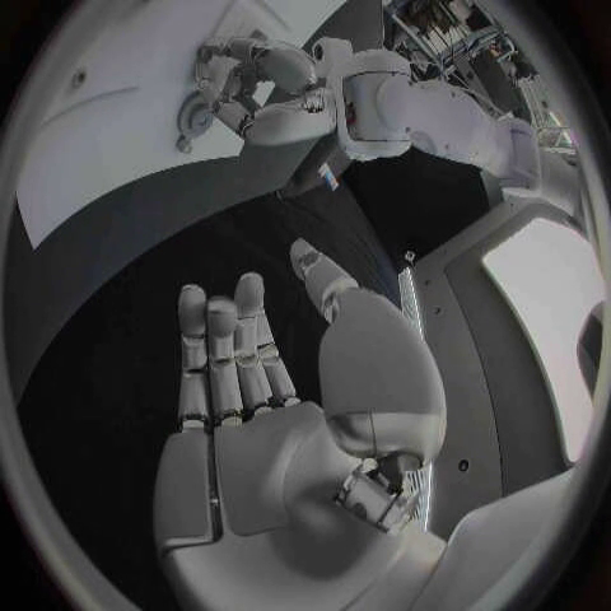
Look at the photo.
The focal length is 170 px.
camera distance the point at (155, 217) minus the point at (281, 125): 14.2 centimeters
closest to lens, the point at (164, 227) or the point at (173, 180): the point at (173, 180)
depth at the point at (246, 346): 11.1 centimeters
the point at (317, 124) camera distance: 11.2 centimeters
